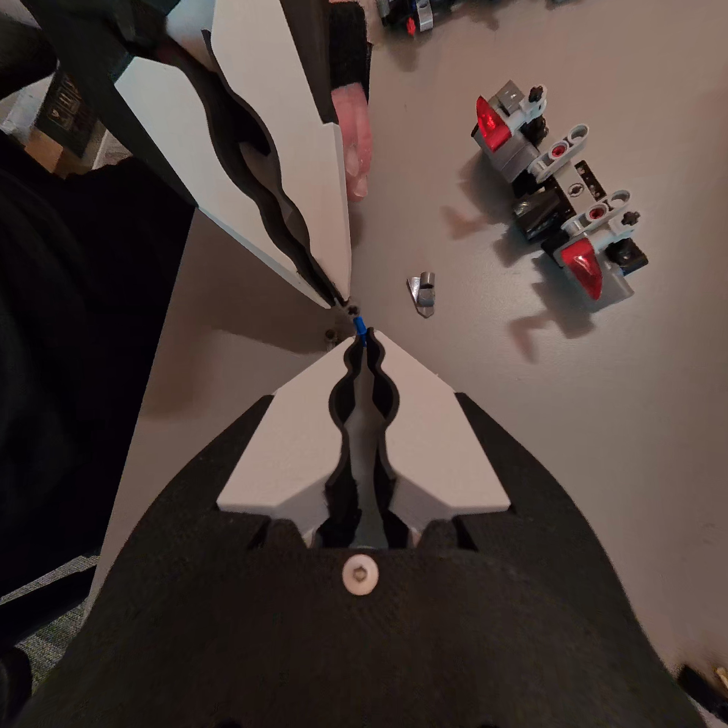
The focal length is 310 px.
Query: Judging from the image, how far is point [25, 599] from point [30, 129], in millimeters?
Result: Approximately 1809 mm
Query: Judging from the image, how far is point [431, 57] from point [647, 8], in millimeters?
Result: Approximately 110 mm
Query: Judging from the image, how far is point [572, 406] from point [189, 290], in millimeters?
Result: Approximately 229 mm
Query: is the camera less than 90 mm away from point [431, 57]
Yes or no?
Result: No
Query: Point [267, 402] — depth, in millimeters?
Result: Approximately 91 mm
